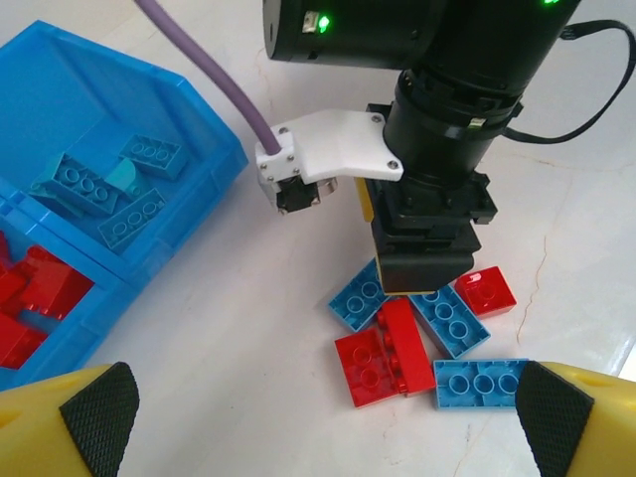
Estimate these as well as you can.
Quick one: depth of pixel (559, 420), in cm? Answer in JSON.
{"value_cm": 7.8}
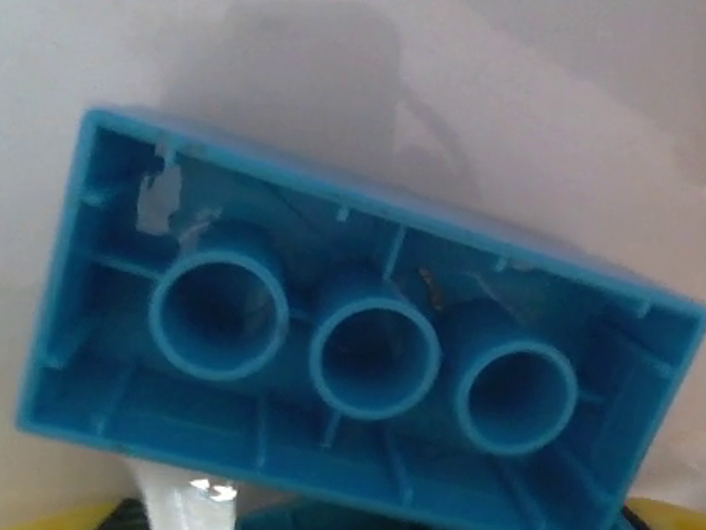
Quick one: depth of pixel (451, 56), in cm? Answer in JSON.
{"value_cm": 8.2}
